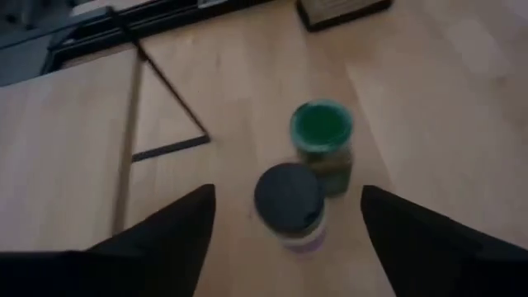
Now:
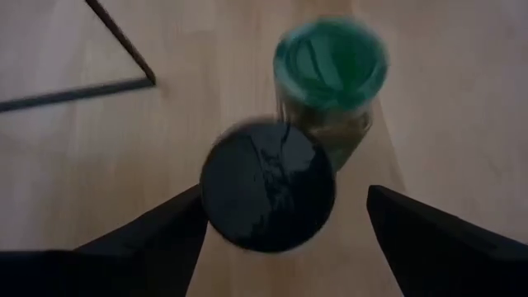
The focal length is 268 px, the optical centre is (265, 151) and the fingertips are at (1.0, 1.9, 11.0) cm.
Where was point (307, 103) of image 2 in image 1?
[309, 150]
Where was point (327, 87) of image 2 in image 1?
[319, 140]
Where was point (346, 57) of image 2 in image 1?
[331, 123]
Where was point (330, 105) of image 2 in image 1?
[324, 150]
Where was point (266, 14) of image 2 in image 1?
[286, 82]
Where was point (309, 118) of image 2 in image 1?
[314, 157]
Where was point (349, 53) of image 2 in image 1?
[332, 121]
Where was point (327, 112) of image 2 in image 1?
[324, 154]
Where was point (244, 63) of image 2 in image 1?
[273, 119]
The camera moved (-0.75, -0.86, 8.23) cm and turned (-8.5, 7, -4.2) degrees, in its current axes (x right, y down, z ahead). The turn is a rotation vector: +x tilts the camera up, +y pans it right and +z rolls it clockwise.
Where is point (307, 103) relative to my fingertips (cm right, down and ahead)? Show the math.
Match in image 1: (309, 150)
Lens distortion: small
Corrected for the turn = (309, 150) rotated by (8.5, -7, 4.2) degrees = (278, 112)
Disparity in x = 278 − 307 = -29 px
Pixels from centre = 278 − 265 = 13 px
Depth = (focal length × move right − pixels from centre × move ahead) / disparity = (268 × (-0.75) − 13 × 8.23) / (-29) = (-201 − 106.99) / (-29) = -307.99 / (-29) = 10.6 cm
Right of the camera = (x − centre x) × depth / focal length = (307 − 265) × 10.6 / 268 = 1.7 cm
Down from the camera = (y − centre y) × depth / focal length = (103 − 151) × 10.6 / 268 = -1.9 cm
From the fingertips = (right, down, depth) − fingertips = (1.7, -1.9, 10.6) − (1.0, 1.9, 11.0) = (0.7, -3.8, -0.4) cm
Would the fingertips close on that exact spot? no
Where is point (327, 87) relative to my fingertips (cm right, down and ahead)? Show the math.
Match in image 1: (319, 140)
Lens distortion: small
Corrected for the turn = (319, 140) rotated by (8.5, -7, 4.2) degrees = (288, 103)
Disparity in x = 288 − 327 = -39 px
Pixels from centre = 288 − 265 = 23 px
Depth = (focal length × move right − pixels from centre × move ahead) / disparity = (268 × (-0.75) − 23 × 8.23) / (-39) = (-201 − 189.29) / (-39) = -390.29 / (-39) = 10.0 cm
Right of the camera = (x − centre x) × depth / focal length = (327 − 265) × 10.0 / 268 = 2.3 cm
Down from the camera = (y − centre y) × depth / focal length = (87 − 151) × 10.0 / 268 = -2.4 cm
From the fingertips = (right, down, depth) − fingertips = (2.3, -2.4, 10.0) − (1.0, 1.9, 11.0) = (1.3, -4.3, -1.0) cm
Would the fingertips close on that exact spot? no
